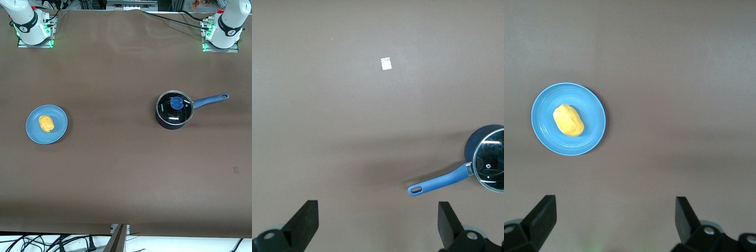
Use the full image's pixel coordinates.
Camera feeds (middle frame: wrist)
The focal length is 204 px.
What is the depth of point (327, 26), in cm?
53.9
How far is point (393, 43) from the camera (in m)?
0.54
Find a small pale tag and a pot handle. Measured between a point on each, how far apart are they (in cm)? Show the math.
Small pale tag: at (386, 63), depth ≈ 55.1 cm
Pot handle: at (440, 182), depth ≈ 50.2 cm
Offset across the image ≈ 33.8 cm
Depth offset = 55.1 - 50.2 = 4.9 cm
Straight-line distance = √(offset across the image² + depth offset²) = √(33.8² + 4.9²) = 34.2 cm
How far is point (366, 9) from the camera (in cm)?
53.0
